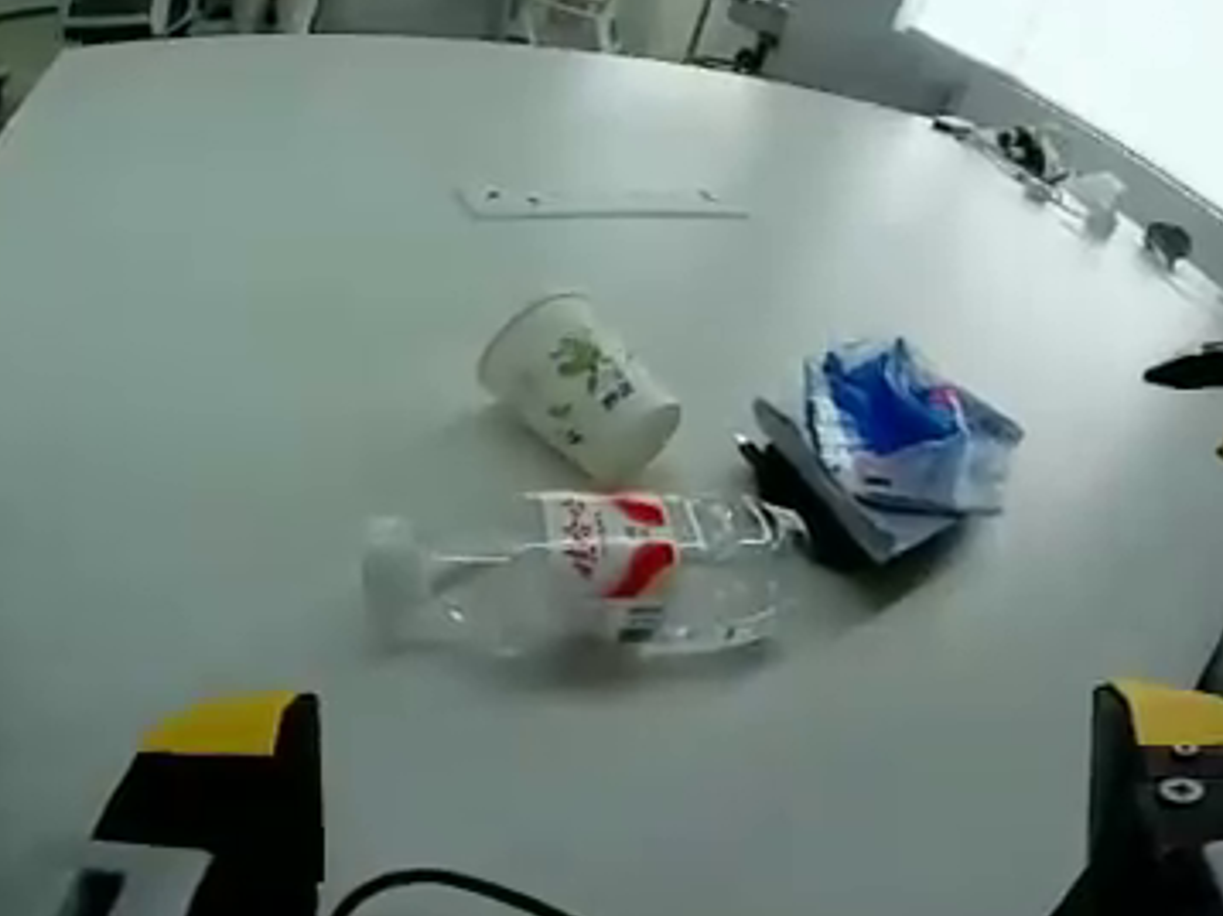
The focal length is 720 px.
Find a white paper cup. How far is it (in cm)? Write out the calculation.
Location: (558, 364)
Endpoints: (511, 318), (651, 458)
Span in pixels = √((651 − 511)² + (458 − 318)²) = 198 px
Real span ≈ 9.5 cm
Distance from the camera = focal length × real span ÷ span in pixels = 720 × 9.5 ÷ 198 = 34.5 cm
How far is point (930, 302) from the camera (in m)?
0.687
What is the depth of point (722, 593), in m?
0.276
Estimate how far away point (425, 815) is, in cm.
19.5
